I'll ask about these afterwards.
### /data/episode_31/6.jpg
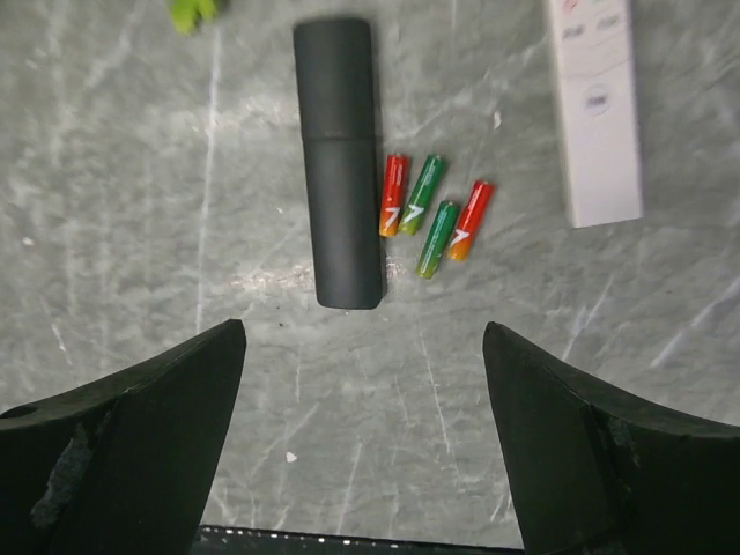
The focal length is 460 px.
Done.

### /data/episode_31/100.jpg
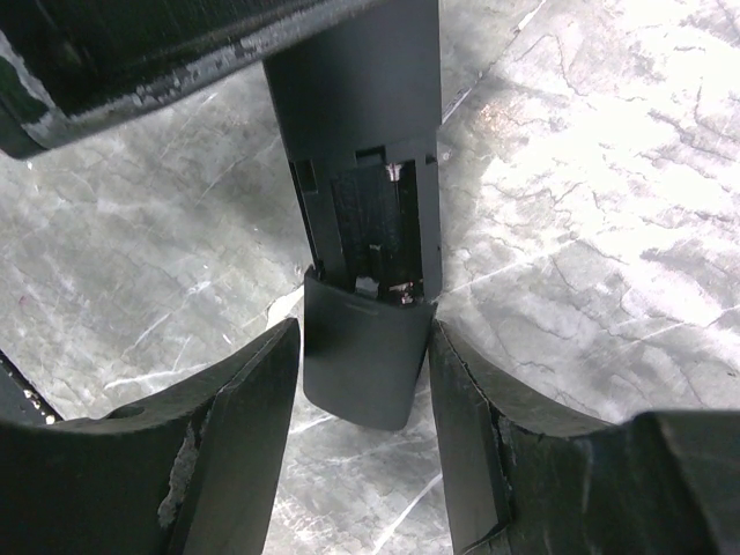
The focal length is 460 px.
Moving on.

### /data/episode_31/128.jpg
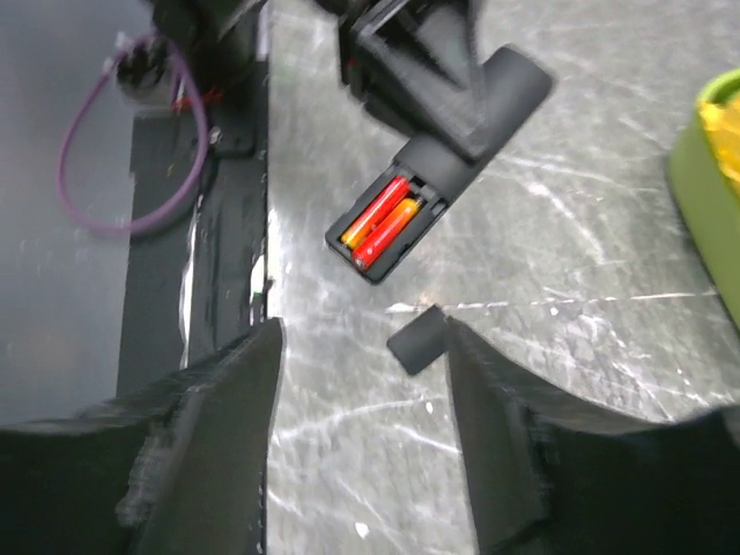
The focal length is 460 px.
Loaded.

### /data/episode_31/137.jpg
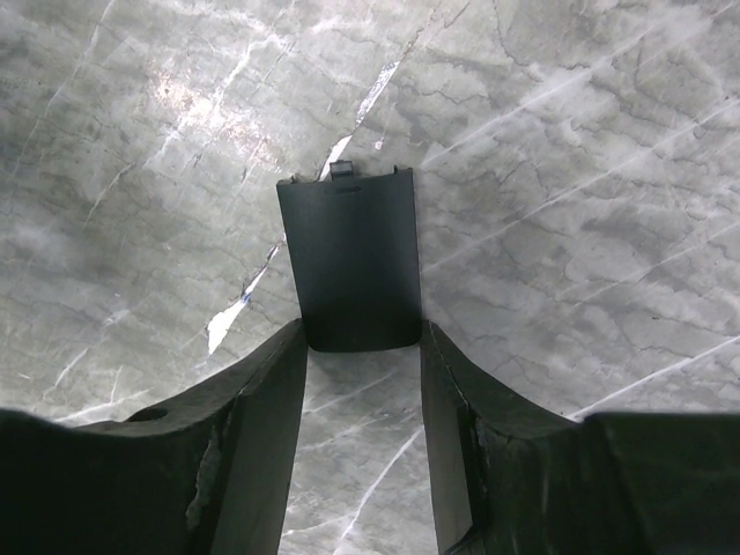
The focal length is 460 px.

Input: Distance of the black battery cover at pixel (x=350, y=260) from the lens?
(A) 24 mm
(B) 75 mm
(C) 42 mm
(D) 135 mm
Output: D
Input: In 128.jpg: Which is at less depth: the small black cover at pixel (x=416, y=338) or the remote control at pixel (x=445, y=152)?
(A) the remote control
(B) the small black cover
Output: A
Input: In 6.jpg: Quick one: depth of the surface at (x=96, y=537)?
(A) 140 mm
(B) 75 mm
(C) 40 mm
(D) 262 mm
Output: B
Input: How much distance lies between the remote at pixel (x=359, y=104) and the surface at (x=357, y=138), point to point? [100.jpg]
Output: 8 mm
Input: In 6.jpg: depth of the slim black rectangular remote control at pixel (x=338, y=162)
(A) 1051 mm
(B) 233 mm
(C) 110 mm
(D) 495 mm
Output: B
